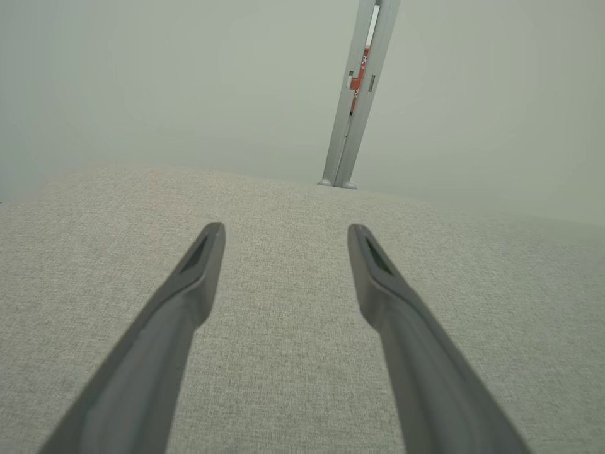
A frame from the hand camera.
<question>What distance is there between point [580, 217] and point [409, 354], in millimeters? Answer in JSON.</question>
<answer>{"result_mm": 1157}</answer>
<question>How far does the camera sit from point [354, 174], in millimeters? Answer in JSON.</question>
<answer>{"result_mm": 800}</answer>
<question>Can you tell me which is farther away, point [409, 354] or point [573, 132]? Answer in JSON.</question>
<answer>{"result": "point [573, 132]"}</answer>
<question>Work out how far point [228, 401] is from the camera's viewpoint. Give it in millimeters. Answer in JSON.</question>
<answer>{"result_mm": 180}</answer>
<question>Using depth, how far is point [573, 132] from point [225, 322], in millimeters? Answer in JSON.</question>
<answer>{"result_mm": 959}</answer>
<question>farther from camera: point [225, 322] or point [580, 217]? Answer in JSON.</question>
<answer>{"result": "point [580, 217]"}</answer>
<question>Using depth, how far is point [228, 401] from point [346, 335], in millimeters? Answer in JSON.</question>
<answer>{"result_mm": 94}</answer>
<question>how far away is point [346, 335] from the camera in this shot
Give it in millimeters. Answer in JSON.</question>
<answer>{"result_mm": 231}</answer>
